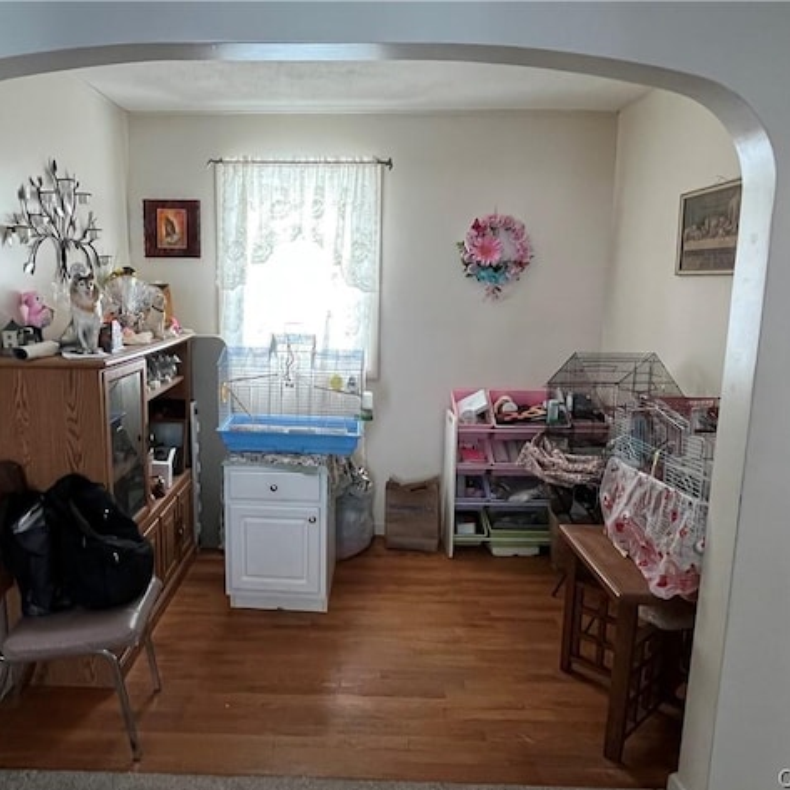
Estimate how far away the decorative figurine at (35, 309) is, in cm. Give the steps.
Edge pixels: (35, 291), (35, 327)
Real span ≈ 13.8 cm
Span in pixels = 327 - 291 = 36 px
Focal length ≈ 680 px
Depth = focal length * real span / span in pixels = 680 * 13.8 / 36 = 260.7 cm
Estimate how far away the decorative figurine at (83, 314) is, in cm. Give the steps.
Edge pixels: (85, 267), (84, 353)
Real span ≈ 34.0 cm
Span in pixels = sqrt((85 - 84)^2 + (353 - 267)^2) = 86 px
Depth = focal length * real span / span in pixels = 680 * 34.0 / 86 = 268.8 cm
